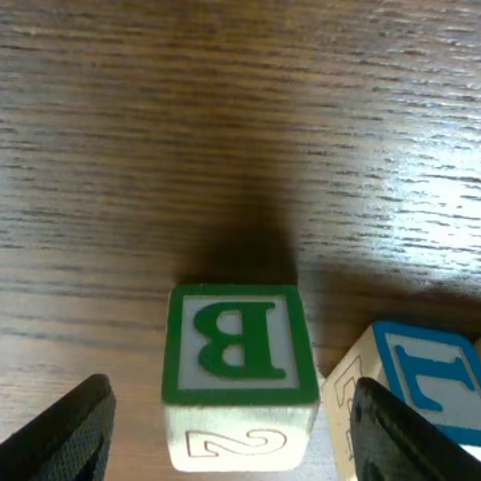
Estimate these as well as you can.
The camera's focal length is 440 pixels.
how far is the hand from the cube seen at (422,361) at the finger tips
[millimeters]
Approximately 47 millimetres.
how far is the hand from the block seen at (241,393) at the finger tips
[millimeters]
Approximately 17 millimetres.
